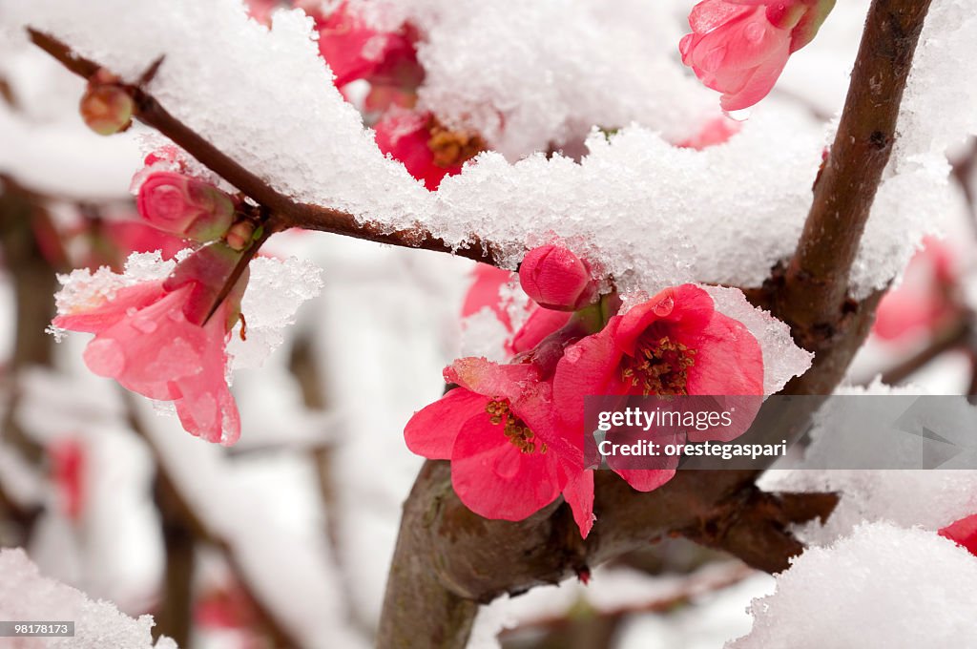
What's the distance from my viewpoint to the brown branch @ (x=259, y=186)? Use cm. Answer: Approximately 20.6 cm.
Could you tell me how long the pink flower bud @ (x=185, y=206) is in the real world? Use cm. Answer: Approximately 1.6 cm.
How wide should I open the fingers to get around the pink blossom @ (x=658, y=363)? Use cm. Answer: Approximately 3.6 cm.
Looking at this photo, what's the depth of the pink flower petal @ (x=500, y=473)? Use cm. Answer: Approximately 23.1 cm.
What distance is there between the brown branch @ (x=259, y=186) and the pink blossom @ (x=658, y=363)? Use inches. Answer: Approximately 3.1 in.
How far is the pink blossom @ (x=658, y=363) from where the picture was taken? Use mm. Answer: Approximately 228 mm.
